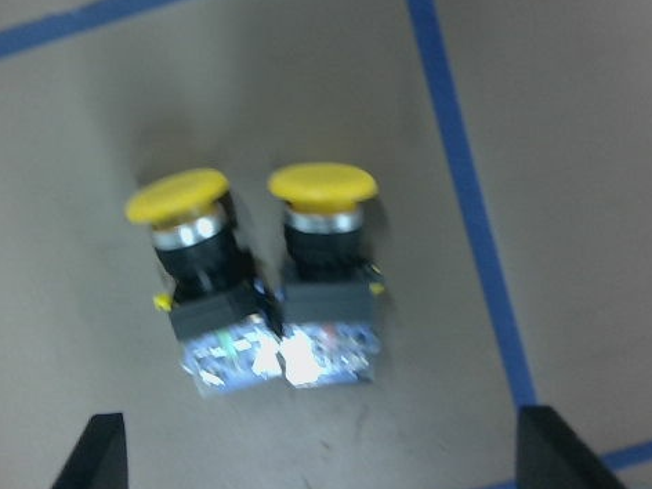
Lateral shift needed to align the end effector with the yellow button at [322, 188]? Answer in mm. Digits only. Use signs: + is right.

7

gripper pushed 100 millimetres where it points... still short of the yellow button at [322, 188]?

no

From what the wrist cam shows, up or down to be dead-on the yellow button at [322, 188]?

up

